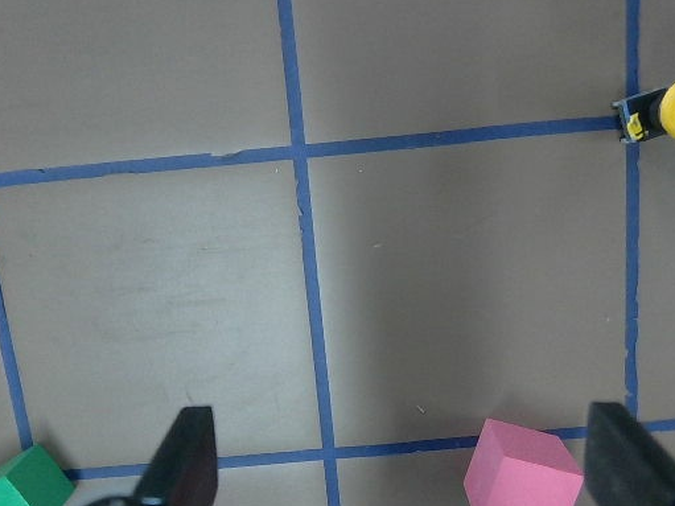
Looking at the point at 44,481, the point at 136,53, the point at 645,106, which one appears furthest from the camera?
the point at 44,481

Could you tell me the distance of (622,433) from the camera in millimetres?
123

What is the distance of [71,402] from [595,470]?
1.456ft

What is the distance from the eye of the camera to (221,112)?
0.443 m

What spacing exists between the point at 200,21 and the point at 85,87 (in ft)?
0.309

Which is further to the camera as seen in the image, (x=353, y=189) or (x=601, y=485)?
(x=353, y=189)

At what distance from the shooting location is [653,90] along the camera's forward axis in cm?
43.0

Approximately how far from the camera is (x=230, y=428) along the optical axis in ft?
1.594

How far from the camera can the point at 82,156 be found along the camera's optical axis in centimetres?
45.1

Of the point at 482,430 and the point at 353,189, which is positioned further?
the point at 482,430

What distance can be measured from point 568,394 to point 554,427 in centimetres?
2.9

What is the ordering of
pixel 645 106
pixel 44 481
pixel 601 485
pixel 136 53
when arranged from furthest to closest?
pixel 44 481 > pixel 136 53 > pixel 645 106 > pixel 601 485

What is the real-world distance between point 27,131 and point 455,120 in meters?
0.305

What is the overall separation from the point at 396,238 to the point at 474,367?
11.8cm

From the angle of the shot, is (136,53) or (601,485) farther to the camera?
(136,53)

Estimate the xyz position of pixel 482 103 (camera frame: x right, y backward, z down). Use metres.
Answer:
(0.103, -0.436, -0.105)

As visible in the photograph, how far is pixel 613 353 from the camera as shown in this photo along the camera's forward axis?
466 millimetres

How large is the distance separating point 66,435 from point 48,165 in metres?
0.211

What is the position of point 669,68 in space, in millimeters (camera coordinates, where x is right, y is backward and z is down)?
(232, -428, -130)

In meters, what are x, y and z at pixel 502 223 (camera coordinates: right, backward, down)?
(0.121, -0.451, -0.021)

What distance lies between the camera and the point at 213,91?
440 millimetres

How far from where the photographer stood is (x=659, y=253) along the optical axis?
0.451 meters

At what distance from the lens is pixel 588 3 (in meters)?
0.422
